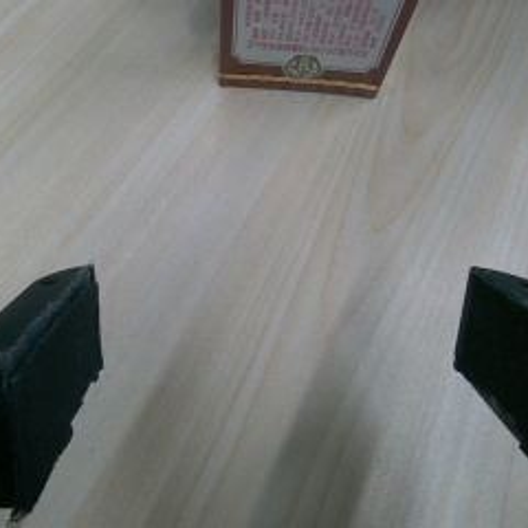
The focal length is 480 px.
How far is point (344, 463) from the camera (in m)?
0.123
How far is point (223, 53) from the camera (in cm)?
16.6
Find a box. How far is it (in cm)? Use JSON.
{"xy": [300, 45], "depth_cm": 16.1}
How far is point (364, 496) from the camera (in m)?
0.120
